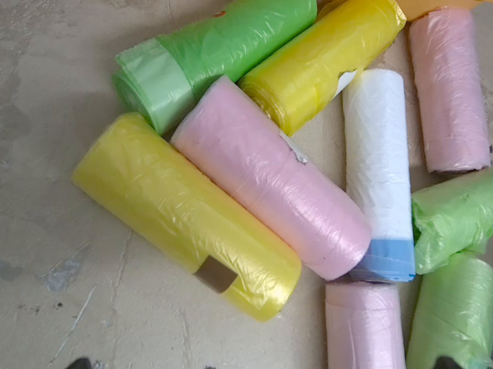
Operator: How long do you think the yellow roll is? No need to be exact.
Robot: 5 inches
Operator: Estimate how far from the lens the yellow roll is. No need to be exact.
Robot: 7 inches
